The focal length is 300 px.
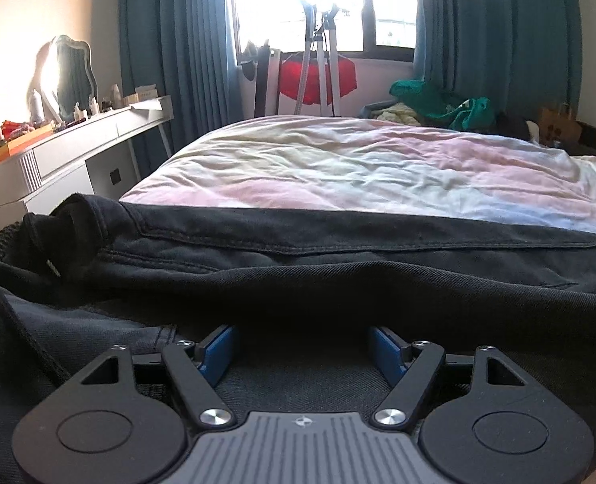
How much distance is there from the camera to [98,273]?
197 mm

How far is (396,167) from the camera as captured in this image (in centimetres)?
47.8

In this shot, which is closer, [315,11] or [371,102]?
[315,11]

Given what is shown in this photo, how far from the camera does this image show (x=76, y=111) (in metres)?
1.255

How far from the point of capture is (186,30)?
1.525 metres

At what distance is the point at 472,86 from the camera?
4.745 ft

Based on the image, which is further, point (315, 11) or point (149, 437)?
point (315, 11)

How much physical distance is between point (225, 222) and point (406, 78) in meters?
1.883

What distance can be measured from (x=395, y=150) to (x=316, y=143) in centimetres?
15.3

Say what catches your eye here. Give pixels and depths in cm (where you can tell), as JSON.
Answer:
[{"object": "pale crumpled duvet", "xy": [361, 168], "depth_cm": 47.2}, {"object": "black garment", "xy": [341, 268]}]

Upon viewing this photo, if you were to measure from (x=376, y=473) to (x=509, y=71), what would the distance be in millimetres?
2158

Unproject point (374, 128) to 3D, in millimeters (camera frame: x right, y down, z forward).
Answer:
(172, -263, 643)

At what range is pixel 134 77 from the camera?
167.8cm

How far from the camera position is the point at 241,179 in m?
0.435

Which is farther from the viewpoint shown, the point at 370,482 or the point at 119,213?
the point at 119,213

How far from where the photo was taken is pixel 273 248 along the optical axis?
229 millimetres

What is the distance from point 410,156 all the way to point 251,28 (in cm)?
183.5

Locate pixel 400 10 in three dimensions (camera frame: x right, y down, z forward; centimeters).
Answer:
(66.1, -156.1, 147.6)
